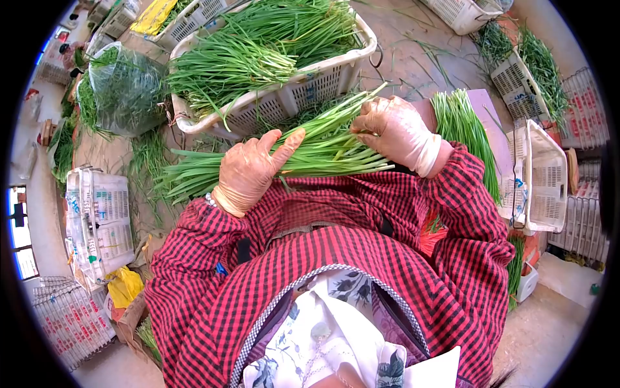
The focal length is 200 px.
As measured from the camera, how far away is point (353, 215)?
0.410 metres

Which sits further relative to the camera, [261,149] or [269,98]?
[269,98]

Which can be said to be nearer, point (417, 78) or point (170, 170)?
point (170, 170)

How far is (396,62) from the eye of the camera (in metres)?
0.777

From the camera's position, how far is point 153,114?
0.739 metres

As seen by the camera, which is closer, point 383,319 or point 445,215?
point 383,319

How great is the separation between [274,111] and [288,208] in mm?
401

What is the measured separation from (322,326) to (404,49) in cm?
115.0

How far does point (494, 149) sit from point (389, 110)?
23.70 inches

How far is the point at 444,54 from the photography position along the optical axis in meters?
0.737

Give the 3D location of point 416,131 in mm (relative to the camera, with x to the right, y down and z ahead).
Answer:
(139, -77, 230)

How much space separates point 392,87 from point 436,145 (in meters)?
0.744

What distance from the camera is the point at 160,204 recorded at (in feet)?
2.841

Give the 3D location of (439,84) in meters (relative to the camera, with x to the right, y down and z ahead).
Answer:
(0.660, -0.540, 0.761)

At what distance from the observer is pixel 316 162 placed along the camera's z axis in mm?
304

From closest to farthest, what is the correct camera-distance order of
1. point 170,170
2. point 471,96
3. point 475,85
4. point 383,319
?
1. point 383,319
2. point 170,170
3. point 471,96
4. point 475,85

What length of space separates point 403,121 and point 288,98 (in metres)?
0.471

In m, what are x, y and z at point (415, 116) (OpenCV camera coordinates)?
(0.146, -0.104, 0.240)

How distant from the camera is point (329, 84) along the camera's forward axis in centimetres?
62.5

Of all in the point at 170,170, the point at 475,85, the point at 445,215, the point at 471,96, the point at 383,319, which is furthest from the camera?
the point at 475,85

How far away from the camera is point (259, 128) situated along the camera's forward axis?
0.744 m

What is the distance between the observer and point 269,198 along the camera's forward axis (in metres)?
0.499

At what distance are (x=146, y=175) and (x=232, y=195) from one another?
1.051 meters
